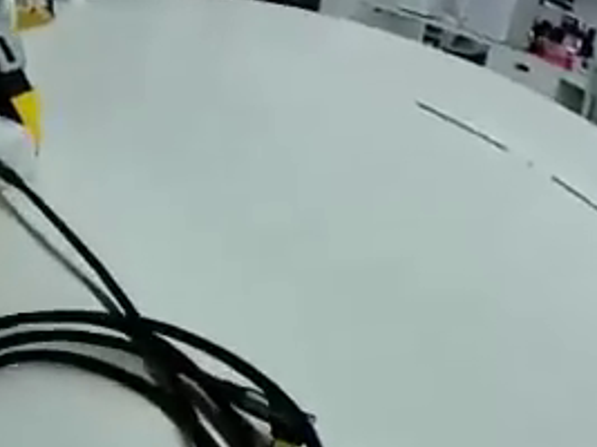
> How far does the camera sit from the point at x=23, y=410 (cm)? A rough figure will do. Spell it out.
thirteen centimetres
> If I drew a straight line from the point at x=162, y=117 to the point at x=586, y=376, how long would it be (cm)? A rough figure will do. Spell it out.
thirty-five centimetres
> Checking: how far is the point at x=162, y=117 from my camera right now (cm)? A rough figure will do. Spell it out.
thirty-eight centimetres
> how far away is the point at x=16, y=68 from the camera in this shot
(Unit: cm) A rough figure will do. Spell it out.
twenty-eight centimetres
